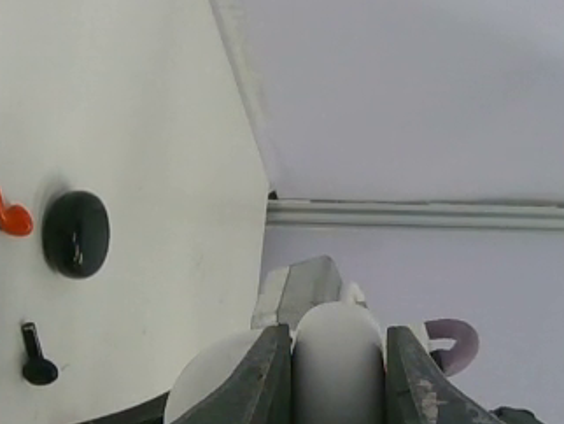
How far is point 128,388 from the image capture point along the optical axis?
0.490 meters

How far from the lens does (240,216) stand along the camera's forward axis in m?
0.831

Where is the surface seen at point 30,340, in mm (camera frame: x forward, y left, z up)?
(356, 127, -66)

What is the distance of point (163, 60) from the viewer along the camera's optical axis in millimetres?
557

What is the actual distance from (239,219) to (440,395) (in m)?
0.725

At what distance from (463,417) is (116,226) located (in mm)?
405

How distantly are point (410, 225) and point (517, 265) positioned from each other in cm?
16.6

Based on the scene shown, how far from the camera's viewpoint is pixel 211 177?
703 millimetres

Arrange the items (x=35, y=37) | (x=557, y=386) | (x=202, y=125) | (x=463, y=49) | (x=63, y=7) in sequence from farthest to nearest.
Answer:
(x=557, y=386) > (x=463, y=49) > (x=202, y=125) > (x=63, y=7) > (x=35, y=37)

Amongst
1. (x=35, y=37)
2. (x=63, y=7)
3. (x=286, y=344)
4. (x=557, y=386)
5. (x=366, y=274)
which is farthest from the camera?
(x=366, y=274)

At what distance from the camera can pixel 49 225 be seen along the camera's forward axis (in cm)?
37.3

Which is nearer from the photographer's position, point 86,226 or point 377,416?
point 377,416

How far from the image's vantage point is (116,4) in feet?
1.529

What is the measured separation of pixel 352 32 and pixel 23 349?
0.480m

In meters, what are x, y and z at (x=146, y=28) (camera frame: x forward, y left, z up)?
(0.521, 0.098, 0.134)

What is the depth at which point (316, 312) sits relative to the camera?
5.90 inches

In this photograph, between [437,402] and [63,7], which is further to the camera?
[63,7]

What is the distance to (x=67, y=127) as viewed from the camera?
40.0 cm

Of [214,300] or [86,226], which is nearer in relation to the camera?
[86,226]

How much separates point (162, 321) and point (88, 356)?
13.3 cm

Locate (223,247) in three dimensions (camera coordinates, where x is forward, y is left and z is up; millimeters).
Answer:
(754, 63, -40)

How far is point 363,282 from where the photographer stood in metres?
0.989

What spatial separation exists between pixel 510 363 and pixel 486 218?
0.702 feet
